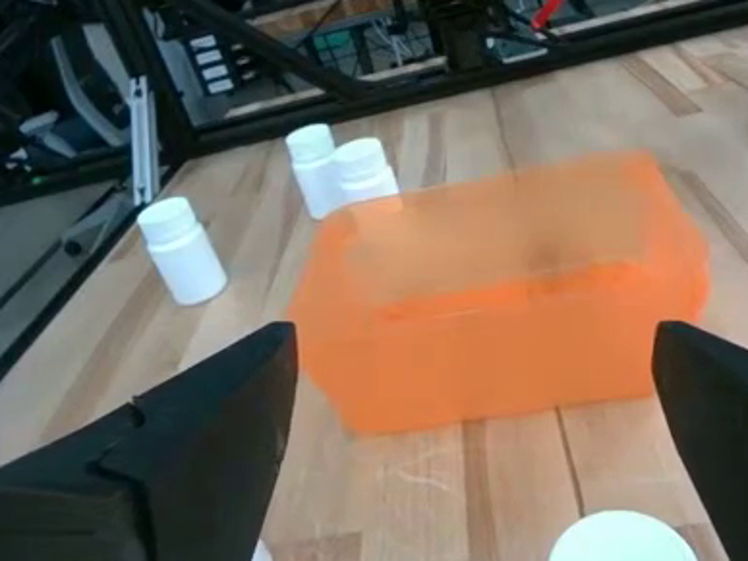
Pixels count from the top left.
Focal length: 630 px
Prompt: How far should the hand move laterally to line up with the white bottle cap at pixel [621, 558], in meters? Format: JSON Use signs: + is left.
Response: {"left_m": -0.035}

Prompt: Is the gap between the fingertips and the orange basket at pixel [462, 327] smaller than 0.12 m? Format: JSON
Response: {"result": false}

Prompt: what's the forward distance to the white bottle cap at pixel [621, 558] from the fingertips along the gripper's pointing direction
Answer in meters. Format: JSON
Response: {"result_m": 0.020}

